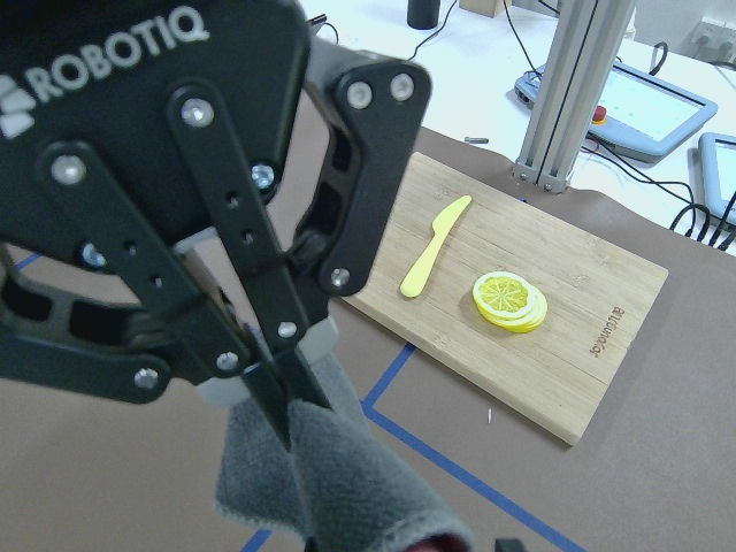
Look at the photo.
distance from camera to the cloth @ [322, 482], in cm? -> Around 15.1 centimetres
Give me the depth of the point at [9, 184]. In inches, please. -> Around 4.1 inches
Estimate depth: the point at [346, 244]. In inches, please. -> Around 5.6 inches
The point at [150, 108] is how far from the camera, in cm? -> Around 10.6 centimetres
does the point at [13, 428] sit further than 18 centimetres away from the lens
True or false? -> True
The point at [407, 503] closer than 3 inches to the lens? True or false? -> False
